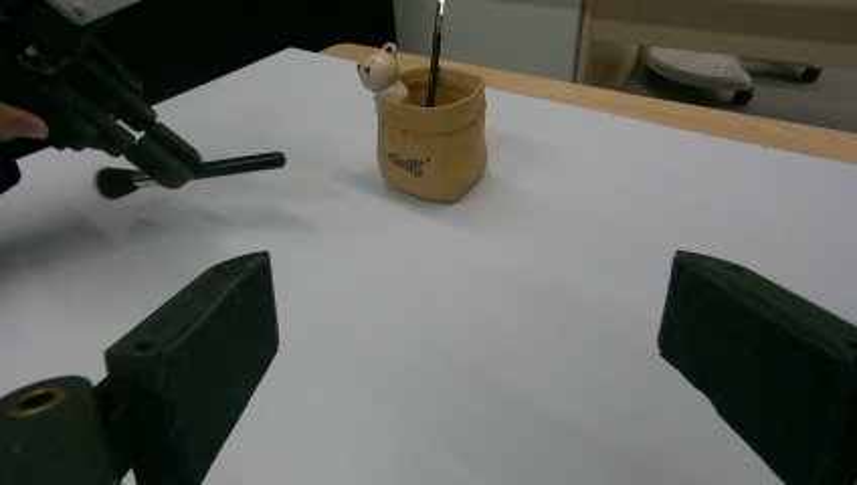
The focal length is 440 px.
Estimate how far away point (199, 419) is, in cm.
6.5
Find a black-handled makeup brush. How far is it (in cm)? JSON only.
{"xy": [118, 180], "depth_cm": 32.4}
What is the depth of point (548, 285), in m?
0.26
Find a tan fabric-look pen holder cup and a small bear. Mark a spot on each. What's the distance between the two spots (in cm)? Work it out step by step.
Tan fabric-look pen holder cup: pixel (433, 150), depth: about 29.8 cm
Small bear: pixel (378, 65), depth: about 28.5 cm
Gap in the image plane: about 6.4 cm
Depth gap = 29.8 - 28.5 = 1.3 cm
Total distance = sqrt(gap in the image plane^2 + depth gap^2) = sqrt(6.4^2 + 1.3^2) = 6.5 cm
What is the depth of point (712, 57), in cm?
164.7
